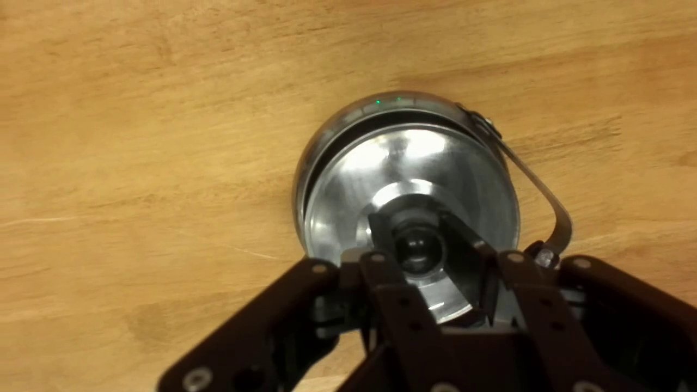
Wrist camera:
Going by depth from the camera, is the lid at (348, 185) the nearer one relative to the point at (265, 17)? Return a boolean.
Answer: true
Going by depth from the camera, is the point at (25, 52) the nearer one relative to the teapot at (318, 144)? Return a boolean.
Answer: false
Going by depth from the camera, is the point at (394, 111) the nearer one relative to the point at (17, 23)? Return a boolean.
Answer: true
Going by depth from the camera, is the point at (607, 81) the nearer one relative to the point at (403, 152)? Return a boolean.
Answer: false
Determine whether the point at (408, 143) is positioned at a distance of less than 9.1 centimetres from the camera. Return a boolean.
Answer: false
